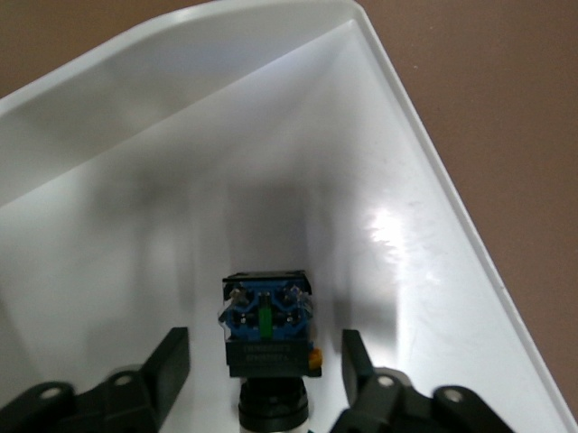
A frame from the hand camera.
Query: Seen from the camera, which is farther off, the spot at (131, 389) or the button at pixel (267, 325)?
(A) the button at pixel (267, 325) (B) the spot at (131, 389)
Result: (A) the button at pixel (267, 325)
Query: Seen from the camera, which is farther off, the spot at (433, 229) or the spot at (483, 195)?
(A) the spot at (433, 229) (B) the spot at (483, 195)
Result: (B) the spot at (483, 195)
Query: Seen from the camera, which is farther off, the spot at (291, 295) or the spot at (192, 283)?
(A) the spot at (192, 283) (B) the spot at (291, 295)
Result: (A) the spot at (192, 283)
Query: The spot at (197, 109) — depth?
(A) 11.2 centimeters (B) 16.8 centimeters
Result: (B) 16.8 centimeters
